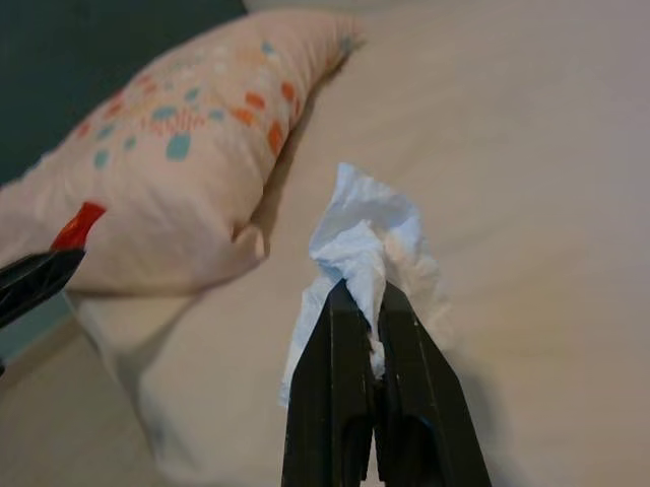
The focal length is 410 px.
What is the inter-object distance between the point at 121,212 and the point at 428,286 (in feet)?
1.21

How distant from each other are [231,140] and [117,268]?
175 millimetres

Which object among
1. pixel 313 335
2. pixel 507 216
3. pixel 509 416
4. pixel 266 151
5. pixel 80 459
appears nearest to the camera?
pixel 313 335

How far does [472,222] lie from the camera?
316 millimetres

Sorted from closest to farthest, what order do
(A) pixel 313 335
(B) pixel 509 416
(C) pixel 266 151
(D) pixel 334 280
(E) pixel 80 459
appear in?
(A) pixel 313 335 → (D) pixel 334 280 → (B) pixel 509 416 → (C) pixel 266 151 → (E) pixel 80 459

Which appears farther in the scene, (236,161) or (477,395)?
(236,161)

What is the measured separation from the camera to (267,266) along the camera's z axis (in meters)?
0.37

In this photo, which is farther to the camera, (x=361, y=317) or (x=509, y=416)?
(x=509, y=416)

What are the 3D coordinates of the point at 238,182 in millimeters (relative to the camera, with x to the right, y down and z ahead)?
(-79, -52, 373)

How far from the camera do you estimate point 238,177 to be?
375 millimetres

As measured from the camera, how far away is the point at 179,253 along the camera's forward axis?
389mm

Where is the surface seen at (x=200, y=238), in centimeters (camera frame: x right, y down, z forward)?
(-11.5, 0.0, 37.9)

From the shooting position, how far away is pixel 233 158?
38.7 centimetres

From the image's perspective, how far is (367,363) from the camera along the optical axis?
0.07 m

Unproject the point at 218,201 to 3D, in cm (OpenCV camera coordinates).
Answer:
(-9.5, -3.4, 36.9)

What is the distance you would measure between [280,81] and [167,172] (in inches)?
8.54

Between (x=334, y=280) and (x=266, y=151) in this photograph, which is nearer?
(x=334, y=280)

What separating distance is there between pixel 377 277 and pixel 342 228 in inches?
1.14

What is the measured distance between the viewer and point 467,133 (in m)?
0.44

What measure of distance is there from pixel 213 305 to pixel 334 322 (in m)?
0.29

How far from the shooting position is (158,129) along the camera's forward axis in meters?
0.43

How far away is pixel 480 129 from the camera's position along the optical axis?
43.3cm
